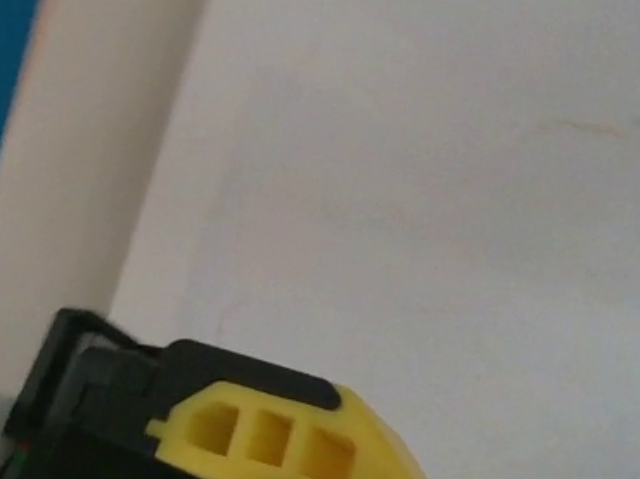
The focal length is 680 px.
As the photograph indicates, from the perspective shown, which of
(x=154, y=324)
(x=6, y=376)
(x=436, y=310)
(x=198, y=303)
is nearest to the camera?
(x=436, y=310)

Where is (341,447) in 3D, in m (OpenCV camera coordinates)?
(0.004, 0.042, 0.136)

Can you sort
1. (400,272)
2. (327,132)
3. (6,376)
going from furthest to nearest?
(6,376)
(327,132)
(400,272)

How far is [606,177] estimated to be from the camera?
1.067 feet

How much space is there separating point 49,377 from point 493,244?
259mm

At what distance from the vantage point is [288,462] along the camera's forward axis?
0.131 m

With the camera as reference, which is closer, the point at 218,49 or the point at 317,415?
the point at 317,415

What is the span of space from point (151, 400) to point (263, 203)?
384 mm

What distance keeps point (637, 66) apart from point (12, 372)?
63.8 centimetres

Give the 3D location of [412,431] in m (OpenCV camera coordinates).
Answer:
(0.050, 0.104, 0.368)

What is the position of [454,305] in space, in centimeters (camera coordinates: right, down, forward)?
(7.0, 3.5, 36.8)

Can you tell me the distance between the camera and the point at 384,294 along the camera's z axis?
0.406 m

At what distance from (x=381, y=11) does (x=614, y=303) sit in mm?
257

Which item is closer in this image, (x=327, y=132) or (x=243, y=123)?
(x=327, y=132)

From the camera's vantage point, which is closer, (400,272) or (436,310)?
(436,310)

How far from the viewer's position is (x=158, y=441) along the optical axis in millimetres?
135

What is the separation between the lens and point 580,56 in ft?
1.152

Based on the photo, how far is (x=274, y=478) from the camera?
12.9cm

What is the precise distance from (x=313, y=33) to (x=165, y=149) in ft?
0.692

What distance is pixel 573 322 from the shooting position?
31.9 centimetres

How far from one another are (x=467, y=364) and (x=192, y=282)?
0.282 metres

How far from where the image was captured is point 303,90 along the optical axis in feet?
1.683

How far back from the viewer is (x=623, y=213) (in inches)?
12.43
